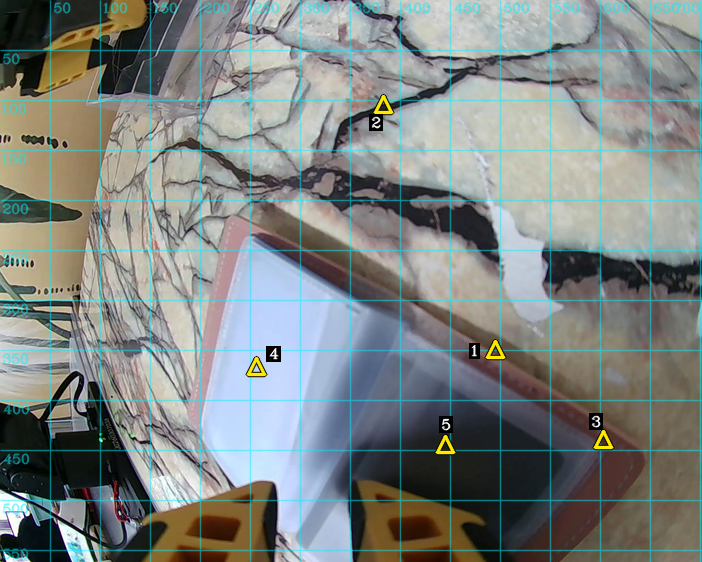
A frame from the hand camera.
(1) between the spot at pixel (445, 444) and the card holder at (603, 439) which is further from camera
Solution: The spot at pixel (445, 444)
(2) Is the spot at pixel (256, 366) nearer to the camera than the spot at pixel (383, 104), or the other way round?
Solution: The spot at pixel (383, 104)
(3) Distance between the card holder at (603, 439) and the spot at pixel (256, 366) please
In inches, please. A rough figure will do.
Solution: Around 4 inches
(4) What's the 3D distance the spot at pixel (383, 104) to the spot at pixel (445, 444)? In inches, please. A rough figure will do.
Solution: Around 4 inches
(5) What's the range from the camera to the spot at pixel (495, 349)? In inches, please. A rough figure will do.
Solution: Around 3 inches
